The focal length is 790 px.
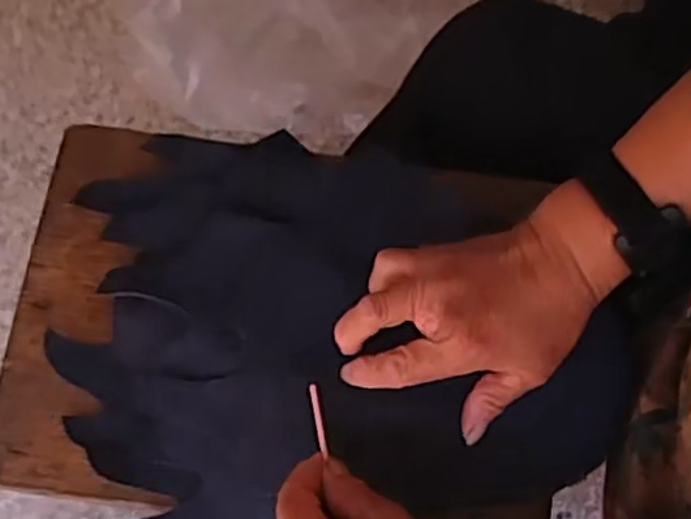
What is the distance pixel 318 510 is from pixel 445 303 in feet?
0.40

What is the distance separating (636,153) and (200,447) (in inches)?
11.13

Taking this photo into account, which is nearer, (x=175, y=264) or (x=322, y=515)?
(x=322, y=515)

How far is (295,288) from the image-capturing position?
18.03 inches

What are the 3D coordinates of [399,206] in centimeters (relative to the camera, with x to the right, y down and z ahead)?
(3.3, -3.1, 48.0)

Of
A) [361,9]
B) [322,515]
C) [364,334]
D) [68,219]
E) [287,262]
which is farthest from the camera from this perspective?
[361,9]

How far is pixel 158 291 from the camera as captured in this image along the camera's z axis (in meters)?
0.47

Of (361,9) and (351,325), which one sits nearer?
(351,325)

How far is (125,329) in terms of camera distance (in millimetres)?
474

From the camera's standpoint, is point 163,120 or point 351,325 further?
point 163,120

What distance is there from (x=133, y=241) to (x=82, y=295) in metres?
0.05

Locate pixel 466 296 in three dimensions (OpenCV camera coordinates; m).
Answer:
(0.062, 0.019, 0.400)

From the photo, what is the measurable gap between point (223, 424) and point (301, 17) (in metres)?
0.64

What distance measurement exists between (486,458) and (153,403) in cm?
19.2

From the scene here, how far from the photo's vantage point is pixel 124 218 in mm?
498

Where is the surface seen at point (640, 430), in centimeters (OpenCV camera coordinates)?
(15.6, 9.1, 39.7)

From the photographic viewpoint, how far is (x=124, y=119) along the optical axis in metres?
1.02

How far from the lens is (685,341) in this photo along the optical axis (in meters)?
0.40

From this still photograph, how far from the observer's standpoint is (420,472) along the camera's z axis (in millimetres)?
430

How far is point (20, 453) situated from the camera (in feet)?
1.56

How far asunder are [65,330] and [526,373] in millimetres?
275

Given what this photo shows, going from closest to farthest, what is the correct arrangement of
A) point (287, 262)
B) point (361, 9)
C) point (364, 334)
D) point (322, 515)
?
1. point (322, 515)
2. point (364, 334)
3. point (287, 262)
4. point (361, 9)

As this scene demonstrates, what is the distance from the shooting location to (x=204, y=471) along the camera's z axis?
0.44 meters
